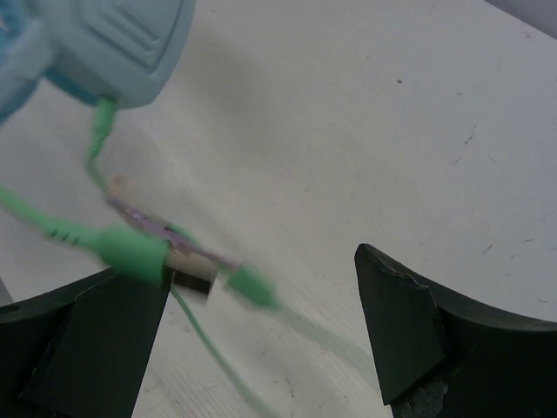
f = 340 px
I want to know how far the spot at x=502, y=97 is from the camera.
Close to 16.3 in.
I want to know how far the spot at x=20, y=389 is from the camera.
Close to 2.5 in.
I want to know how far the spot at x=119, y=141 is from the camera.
Close to 15.4 in.
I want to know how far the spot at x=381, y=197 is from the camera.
Close to 14.1 in.
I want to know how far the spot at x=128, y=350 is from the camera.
Close to 4.2 in.
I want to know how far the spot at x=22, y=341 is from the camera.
Close to 2.4 in.
